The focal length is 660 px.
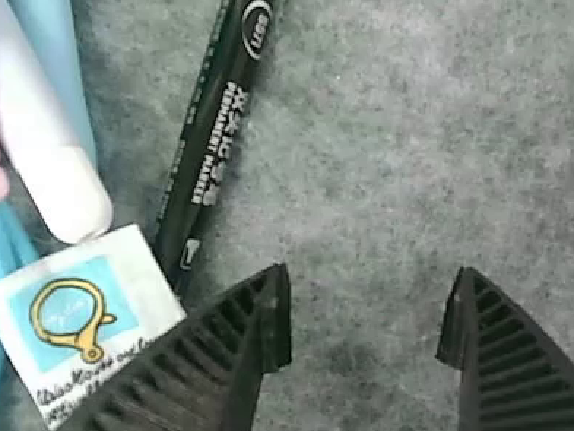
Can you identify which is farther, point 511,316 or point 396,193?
point 396,193

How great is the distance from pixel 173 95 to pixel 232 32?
1.8 cm

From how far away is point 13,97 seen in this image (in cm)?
11.6

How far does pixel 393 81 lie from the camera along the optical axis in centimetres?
13.5

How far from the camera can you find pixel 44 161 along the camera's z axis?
116 mm

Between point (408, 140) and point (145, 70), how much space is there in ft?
0.182

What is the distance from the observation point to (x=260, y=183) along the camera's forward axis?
135 millimetres

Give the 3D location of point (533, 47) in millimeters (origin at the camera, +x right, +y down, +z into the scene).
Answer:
(53, -36, 136)

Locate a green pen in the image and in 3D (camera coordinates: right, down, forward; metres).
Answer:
(227, 89), at (-0.012, -0.024, 0.128)

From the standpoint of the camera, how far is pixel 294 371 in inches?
5.28

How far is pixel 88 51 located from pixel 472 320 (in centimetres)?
9.1

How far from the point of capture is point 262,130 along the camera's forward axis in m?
0.135

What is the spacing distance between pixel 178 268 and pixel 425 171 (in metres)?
0.053

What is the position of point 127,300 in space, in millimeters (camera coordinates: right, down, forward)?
(-28, 15, 119)

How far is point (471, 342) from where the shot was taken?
4.06 inches

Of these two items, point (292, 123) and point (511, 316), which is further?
point (292, 123)

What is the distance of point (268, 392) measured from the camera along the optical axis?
0.134 meters
